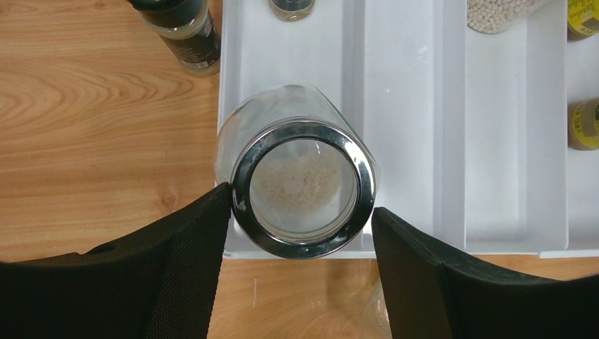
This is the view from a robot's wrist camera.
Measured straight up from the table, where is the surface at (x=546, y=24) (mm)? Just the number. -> 24
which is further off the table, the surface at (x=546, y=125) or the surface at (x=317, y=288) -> surface at (x=546, y=125)
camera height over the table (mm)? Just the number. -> 253
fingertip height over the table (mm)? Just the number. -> 104
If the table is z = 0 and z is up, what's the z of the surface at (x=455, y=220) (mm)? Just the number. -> 17
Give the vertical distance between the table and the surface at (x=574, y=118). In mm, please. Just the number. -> 21
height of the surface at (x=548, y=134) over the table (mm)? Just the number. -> 25
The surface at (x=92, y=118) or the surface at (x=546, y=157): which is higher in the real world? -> surface at (x=546, y=157)
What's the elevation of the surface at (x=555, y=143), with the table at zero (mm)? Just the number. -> 31
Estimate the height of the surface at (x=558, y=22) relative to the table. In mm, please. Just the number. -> 34
